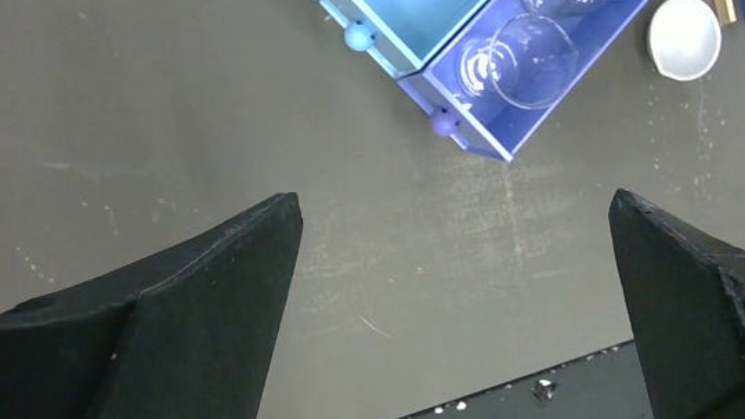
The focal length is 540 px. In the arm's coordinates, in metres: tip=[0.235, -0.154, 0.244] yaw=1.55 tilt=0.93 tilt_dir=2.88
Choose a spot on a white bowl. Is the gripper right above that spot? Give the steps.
White bowl: at (686, 32)
Spot straight below the gripper: (356, 174)
Gap right in the picture ≈ 0.255 m
Gap up in the picture ≈ 0.108 m
Picture right, in the arm's axes = (cos(yaw), sin(yaw)) = (cos(1.55), sin(1.55)) = (0.021, 1.000)
Picture up, in the arm's axes = (-sin(yaw), cos(yaw)) = (-1.000, 0.021)
Move = gap right × picture right + gap up × picture up = 0.255 × (0.021, 1.000) + 0.108 × (-1.000, 0.021) = (-0.103, 0.257) m
Goal = tip + move = (0.235, -0.154) + (-0.103, 0.257) = (0.132, 0.103) m
Length of the move = √((-0.103)² + 0.257²) = 0.277 m
Lined up (within 0.02 m)? 0.277 ≥ 0.02, so no
